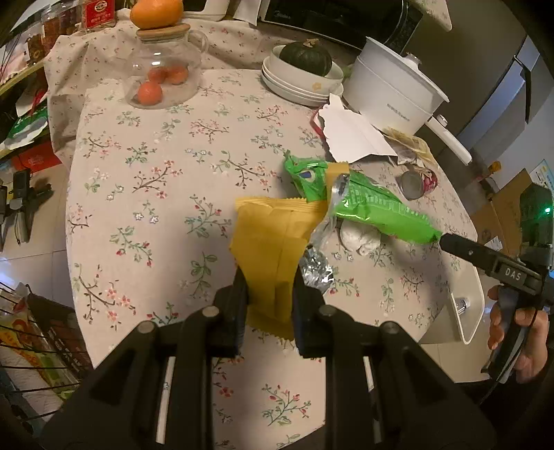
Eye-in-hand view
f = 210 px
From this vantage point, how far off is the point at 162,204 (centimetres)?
19.4 centimetres
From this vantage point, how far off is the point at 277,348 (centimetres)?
16.1 centimetres
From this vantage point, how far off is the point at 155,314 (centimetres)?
14.6 centimetres
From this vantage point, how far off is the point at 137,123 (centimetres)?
23.4 centimetres
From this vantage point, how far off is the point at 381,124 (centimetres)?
36.2 centimetres
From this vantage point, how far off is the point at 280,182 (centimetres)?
24.9 centimetres
